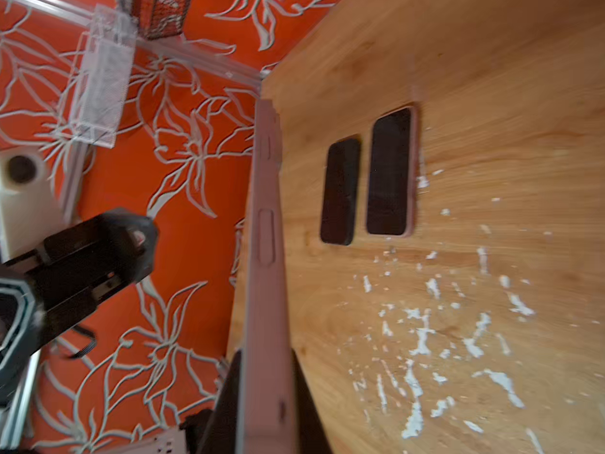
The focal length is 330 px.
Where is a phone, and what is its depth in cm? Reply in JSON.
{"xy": [392, 163], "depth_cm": 40.3}
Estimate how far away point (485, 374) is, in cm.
27.4
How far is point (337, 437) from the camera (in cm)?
41.3
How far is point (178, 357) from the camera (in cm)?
80.3
